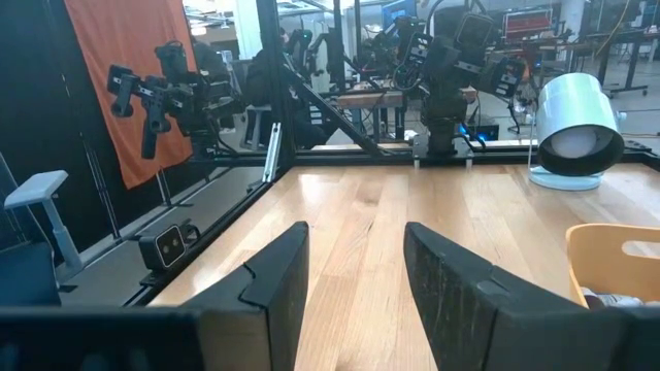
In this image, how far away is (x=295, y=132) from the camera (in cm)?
81.7

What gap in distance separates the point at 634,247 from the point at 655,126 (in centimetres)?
416.7

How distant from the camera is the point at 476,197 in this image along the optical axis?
0.56 meters

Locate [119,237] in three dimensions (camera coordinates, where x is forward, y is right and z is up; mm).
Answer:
(2494, -1579, -402)

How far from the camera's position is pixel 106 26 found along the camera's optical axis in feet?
6.85

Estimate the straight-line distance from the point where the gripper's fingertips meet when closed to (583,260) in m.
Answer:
0.30

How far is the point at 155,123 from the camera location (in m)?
0.70

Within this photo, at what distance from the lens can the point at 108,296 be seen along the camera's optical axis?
1860 millimetres

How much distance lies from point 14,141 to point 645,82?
5806mm

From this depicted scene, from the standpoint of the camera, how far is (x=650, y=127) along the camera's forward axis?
3.22m

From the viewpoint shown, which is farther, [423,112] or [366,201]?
[423,112]

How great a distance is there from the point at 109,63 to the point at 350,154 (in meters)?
2.07

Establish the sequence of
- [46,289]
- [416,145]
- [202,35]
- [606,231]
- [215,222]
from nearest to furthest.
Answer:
[606,231] < [215,222] < [416,145] < [46,289] < [202,35]

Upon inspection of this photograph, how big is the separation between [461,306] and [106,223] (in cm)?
284.4

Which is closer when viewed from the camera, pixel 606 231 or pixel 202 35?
pixel 606 231

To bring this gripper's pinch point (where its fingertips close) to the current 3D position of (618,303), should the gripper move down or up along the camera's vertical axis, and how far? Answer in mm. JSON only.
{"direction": "down", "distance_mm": 87}

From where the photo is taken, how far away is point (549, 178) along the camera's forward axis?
568mm

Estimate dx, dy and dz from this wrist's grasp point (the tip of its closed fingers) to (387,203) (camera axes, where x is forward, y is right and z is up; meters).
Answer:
(0.463, 0.089, -0.015)

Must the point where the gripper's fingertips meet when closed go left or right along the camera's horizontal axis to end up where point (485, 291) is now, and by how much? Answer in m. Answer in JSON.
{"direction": "right", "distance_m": 0.020}

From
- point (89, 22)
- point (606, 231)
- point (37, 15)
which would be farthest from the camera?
point (89, 22)

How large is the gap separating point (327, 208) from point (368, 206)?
2.79 inches

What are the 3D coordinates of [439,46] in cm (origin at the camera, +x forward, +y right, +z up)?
(52.4, 17.5, 21.7)

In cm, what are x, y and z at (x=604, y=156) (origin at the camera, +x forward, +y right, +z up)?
(50.4, 42.1, 4.3)

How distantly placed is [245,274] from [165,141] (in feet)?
10.31

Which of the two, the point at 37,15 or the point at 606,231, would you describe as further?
the point at 37,15

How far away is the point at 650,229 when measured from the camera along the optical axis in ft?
0.93

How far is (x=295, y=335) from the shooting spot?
0.08 m
